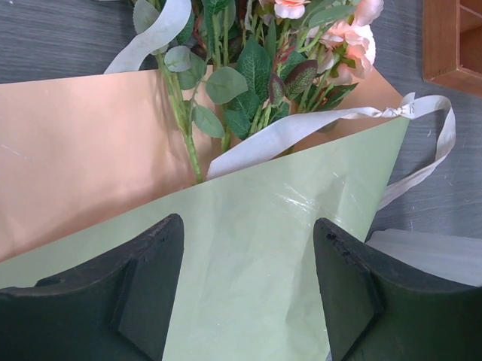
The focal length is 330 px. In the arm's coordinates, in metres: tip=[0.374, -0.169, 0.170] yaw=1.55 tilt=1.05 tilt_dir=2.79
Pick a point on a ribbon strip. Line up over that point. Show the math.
Ribbon strip: at (269, 143)
Spot straight below the gripper: (164, 216)
Error right in the image ≈ 0.073 m
Error up in the image ≈ 0.062 m
Image right, in the arm's axes = (cos(yaw), sin(yaw)) = (cos(1.55), sin(1.55)) = (0.021, 1.000)
Image up, in the arm's axes = (-sin(yaw), cos(yaw)) = (-1.000, 0.021)
Move = error right × image right + error up × image up = 0.073 × (0.021, 1.000) + 0.062 × (-1.000, 0.021) = (-0.060, 0.074) m
Goal = tip + move = (0.374, -0.169) + (-0.060, 0.074) = (0.314, -0.095) m
Distance to move = √((-0.060)² + 0.074²) = 0.095 m
Already lined up (within 0.02 m)? 0.095 ≥ 0.02, so no
